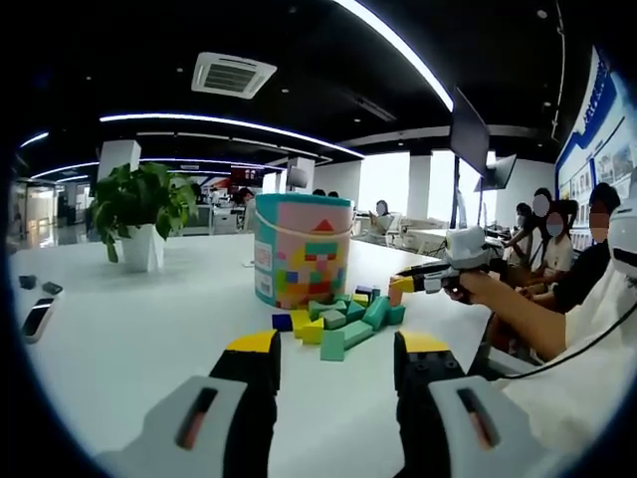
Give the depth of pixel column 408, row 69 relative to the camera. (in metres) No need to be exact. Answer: 1.97 metres
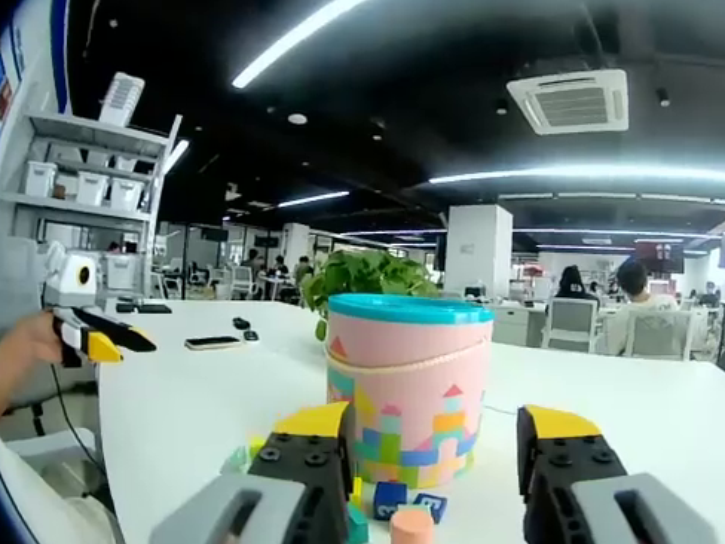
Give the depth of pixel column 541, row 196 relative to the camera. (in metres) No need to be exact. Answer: 4.61 metres
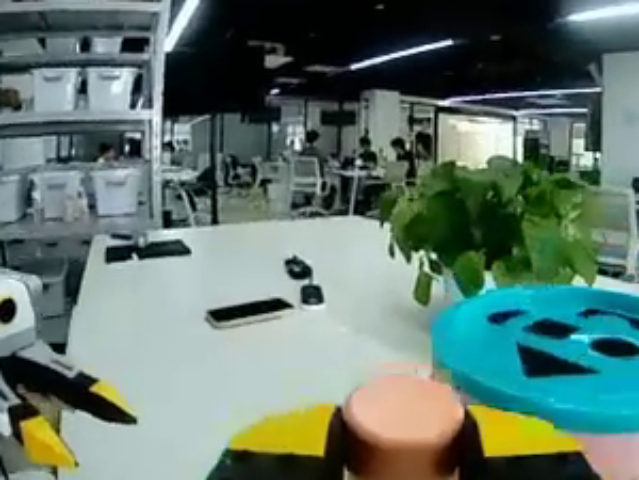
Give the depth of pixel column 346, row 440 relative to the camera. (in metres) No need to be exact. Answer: 0.10 metres
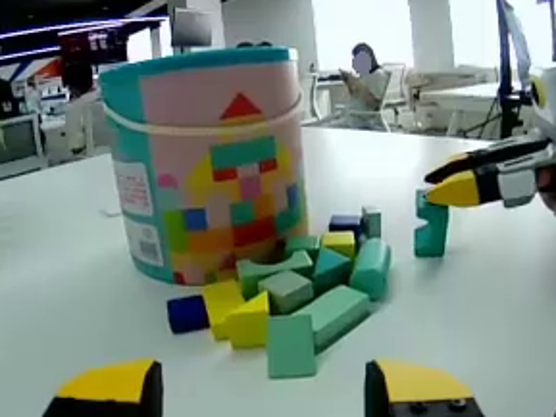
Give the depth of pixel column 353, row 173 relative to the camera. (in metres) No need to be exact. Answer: 0.68 metres
